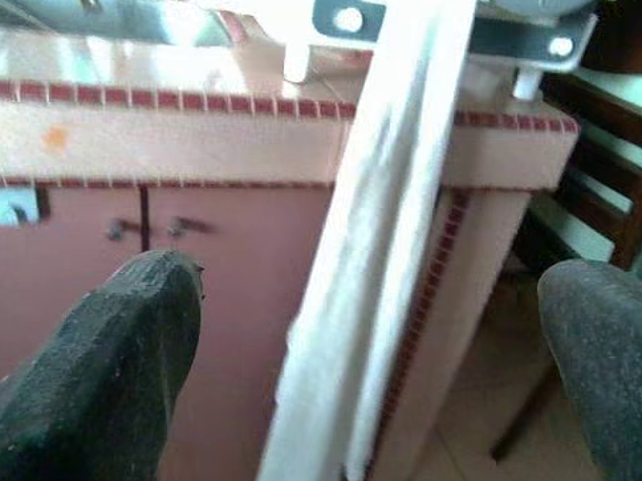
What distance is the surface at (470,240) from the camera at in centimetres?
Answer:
67.0
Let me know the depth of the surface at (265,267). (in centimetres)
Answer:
62.8
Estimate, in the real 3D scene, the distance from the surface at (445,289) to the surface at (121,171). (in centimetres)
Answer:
44.2
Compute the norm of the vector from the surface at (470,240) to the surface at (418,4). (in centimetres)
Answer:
32.8
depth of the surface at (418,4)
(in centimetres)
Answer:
42.5
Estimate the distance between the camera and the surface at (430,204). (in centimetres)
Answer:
50.7
